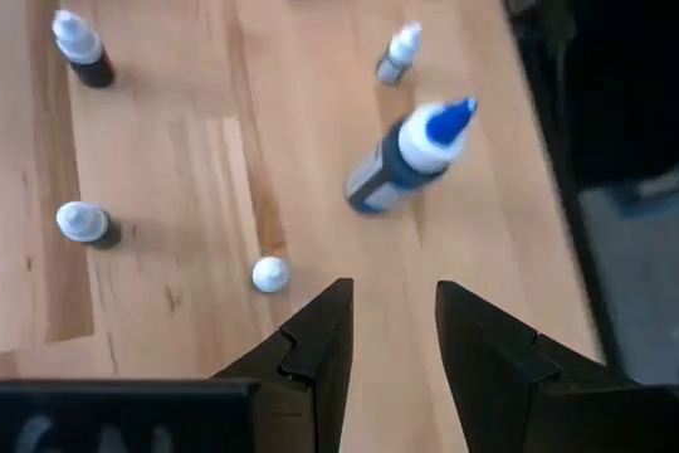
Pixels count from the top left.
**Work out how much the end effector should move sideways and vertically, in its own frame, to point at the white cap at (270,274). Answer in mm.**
57 mm to the left, 33 mm down

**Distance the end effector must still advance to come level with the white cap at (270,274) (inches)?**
3.3 in

